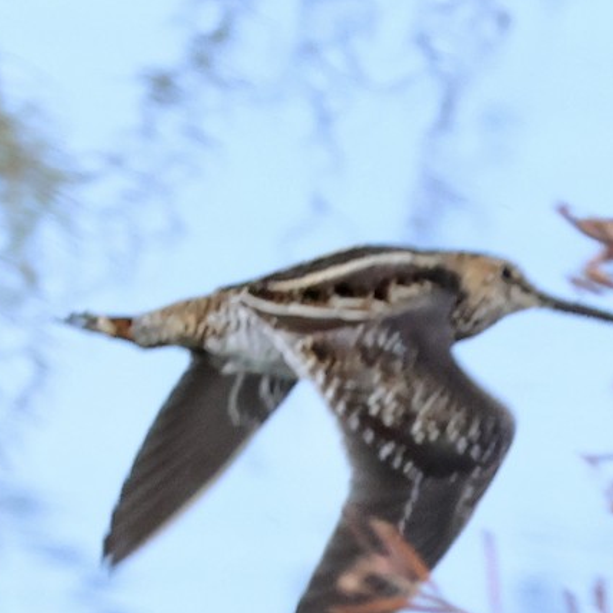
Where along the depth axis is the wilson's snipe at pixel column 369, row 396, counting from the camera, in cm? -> 136.7 cm
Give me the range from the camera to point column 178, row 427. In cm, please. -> 153.2 cm
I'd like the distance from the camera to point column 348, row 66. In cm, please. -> 178.9 cm
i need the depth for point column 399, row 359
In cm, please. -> 139.6 cm
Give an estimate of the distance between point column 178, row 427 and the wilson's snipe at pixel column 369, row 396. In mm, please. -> 191 mm
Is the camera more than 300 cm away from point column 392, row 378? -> no
